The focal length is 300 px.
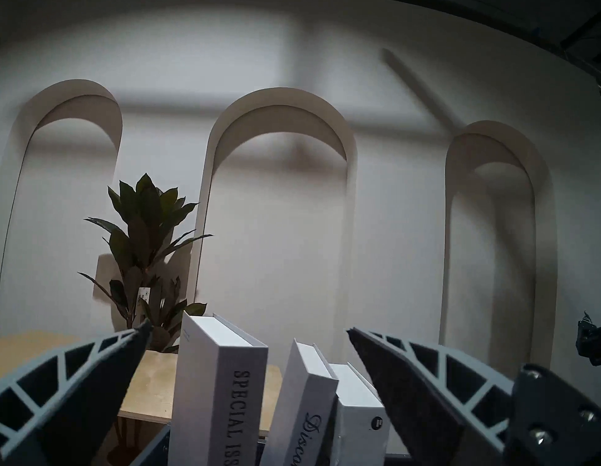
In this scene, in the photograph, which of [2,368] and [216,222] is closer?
[2,368]

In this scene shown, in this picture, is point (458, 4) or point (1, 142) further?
point (458, 4)

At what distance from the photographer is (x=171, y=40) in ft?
5.31

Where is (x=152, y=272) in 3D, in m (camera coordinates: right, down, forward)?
(-0.730, 0.190, 1.392)

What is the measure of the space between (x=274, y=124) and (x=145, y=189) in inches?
36.66

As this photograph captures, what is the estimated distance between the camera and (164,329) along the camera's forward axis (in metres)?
1.20

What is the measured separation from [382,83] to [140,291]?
1.70 meters

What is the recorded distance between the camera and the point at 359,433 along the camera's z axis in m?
0.25

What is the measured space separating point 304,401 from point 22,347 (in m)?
1.27

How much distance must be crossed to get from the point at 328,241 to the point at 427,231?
516 millimetres

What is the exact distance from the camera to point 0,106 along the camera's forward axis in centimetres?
140.9

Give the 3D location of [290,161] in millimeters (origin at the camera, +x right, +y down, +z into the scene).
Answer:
(-49, -426, 1779)

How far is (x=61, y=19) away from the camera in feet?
5.10

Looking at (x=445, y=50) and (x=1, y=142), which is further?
(x=445, y=50)

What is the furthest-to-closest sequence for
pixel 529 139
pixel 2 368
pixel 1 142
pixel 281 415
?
pixel 529 139 > pixel 1 142 > pixel 2 368 > pixel 281 415

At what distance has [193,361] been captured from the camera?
25.9 cm

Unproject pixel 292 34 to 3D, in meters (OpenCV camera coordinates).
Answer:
(-0.028, -1.176, 1.711)

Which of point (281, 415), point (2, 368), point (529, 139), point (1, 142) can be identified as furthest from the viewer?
point (529, 139)

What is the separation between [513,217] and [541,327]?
0.70 meters

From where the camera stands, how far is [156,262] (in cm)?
131.0

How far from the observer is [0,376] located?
2.040 feet

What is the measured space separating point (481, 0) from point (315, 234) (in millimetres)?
3305

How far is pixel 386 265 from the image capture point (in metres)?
1.55
